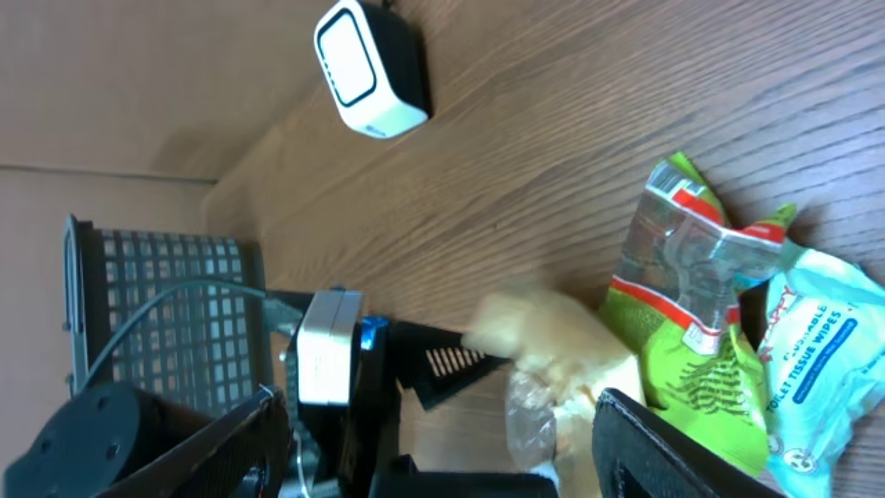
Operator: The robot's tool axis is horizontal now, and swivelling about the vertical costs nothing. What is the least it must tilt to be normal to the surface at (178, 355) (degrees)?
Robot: 5
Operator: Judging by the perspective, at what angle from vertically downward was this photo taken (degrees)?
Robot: 47
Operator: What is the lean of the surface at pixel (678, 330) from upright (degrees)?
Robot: 54
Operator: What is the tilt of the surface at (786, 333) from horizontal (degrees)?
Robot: 24
